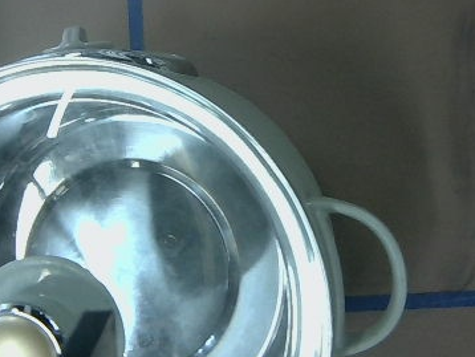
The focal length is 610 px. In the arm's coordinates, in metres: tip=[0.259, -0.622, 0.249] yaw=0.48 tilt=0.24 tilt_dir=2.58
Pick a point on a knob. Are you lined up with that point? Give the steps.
Knob: at (8, 355)
Where the gripper would land: (313, 254)
Gap right in the image ≈ -0.108 m
Gap up in the image ≈ -0.027 m
Image right, in the arm's axes = (cos(yaw), sin(yaw)) = (cos(0.48), sin(0.48)) = (0.887, 0.462)
Image up, in the arm's axes = (-sin(yaw), cos(yaw)) = (-0.462, 0.887)
Move = gap right · image right + gap up · image up = -0.108 · (0.887, 0.462) + (-0.027) · (-0.462, 0.887) = (-0.083, -0.074) m
New position = tip + move = (0.259, -0.622) + (-0.083, -0.074) = (0.176, -0.696) m
Distance to move = √((-0.083)² + (-0.074)²) = 0.111 m
Lined up (within 0.02 m)? 0.111 ≥ 0.02, so no
